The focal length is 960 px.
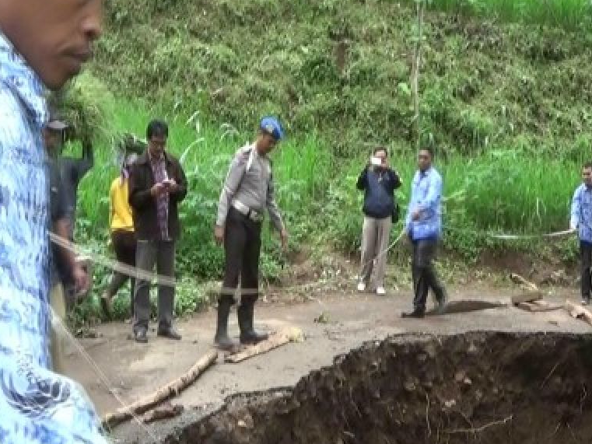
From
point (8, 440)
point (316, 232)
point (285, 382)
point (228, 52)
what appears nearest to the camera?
point (8, 440)

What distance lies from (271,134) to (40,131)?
19.0 ft

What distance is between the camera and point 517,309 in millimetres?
9403

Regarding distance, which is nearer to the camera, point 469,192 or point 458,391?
point 458,391

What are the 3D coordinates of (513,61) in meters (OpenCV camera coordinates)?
(3.35, -2.49, 14.98)

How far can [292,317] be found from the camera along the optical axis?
835 cm

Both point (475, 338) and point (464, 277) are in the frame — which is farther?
point (464, 277)

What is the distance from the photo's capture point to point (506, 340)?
8.58 metres

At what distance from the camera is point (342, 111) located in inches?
523

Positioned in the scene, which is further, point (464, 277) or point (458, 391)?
point (464, 277)

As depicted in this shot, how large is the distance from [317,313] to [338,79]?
5.95m

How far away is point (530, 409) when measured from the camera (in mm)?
9268

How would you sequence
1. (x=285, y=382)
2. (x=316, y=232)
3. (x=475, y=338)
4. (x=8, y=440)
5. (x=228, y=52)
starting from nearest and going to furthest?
(x=8, y=440) < (x=285, y=382) < (x=475, y=338) < (x=316, y=232) < (x=228, y=52)

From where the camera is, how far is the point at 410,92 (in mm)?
13590

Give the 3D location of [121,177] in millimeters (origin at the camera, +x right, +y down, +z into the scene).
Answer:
(-1293, -329, 7153)

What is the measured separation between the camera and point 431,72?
14328mm

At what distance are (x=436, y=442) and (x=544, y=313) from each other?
5.56 feet

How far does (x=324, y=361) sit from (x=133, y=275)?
1702 millimetres

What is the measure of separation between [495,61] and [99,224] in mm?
8319

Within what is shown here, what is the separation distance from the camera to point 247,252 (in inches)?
272

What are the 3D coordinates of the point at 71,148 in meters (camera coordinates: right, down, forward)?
(-2.03, -0.67, 8.73)

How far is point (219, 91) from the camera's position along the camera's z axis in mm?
12832

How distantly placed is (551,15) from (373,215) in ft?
26.7
